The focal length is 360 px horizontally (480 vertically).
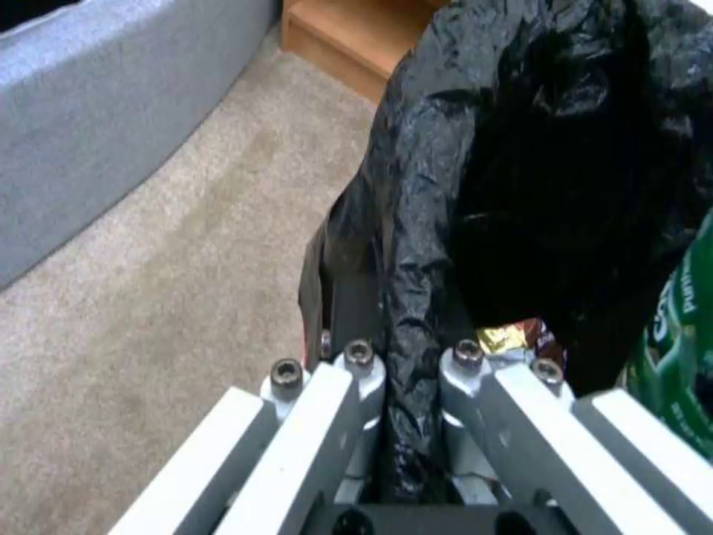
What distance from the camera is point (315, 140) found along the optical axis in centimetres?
65.9

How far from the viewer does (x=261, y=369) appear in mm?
445

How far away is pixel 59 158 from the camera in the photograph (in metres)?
0.40

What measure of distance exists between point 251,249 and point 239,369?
14.2 centimetres

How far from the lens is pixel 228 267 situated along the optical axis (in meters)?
0.50

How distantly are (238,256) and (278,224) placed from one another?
0.07 meters

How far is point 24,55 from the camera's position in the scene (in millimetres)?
347

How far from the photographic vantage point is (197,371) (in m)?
0.43

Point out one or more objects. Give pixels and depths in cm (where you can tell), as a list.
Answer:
- gold wrapper (512, 335)
- bag (521, 163): 18.0 cm

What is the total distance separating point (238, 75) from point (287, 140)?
0.477 ft

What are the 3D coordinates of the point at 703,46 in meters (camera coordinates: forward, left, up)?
(0.137, -0.134, 0.063)

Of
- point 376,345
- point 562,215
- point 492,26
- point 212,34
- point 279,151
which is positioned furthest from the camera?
point 279,151

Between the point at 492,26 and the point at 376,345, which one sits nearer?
the point at 376,345

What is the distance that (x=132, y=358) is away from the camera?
0.42 m

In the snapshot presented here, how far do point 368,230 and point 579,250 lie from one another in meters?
0.15

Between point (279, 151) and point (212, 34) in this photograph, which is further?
point (279, 151)

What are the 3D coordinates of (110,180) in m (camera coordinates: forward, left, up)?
(0.478, 0.326, 0.086)

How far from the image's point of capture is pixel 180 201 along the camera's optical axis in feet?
1.75
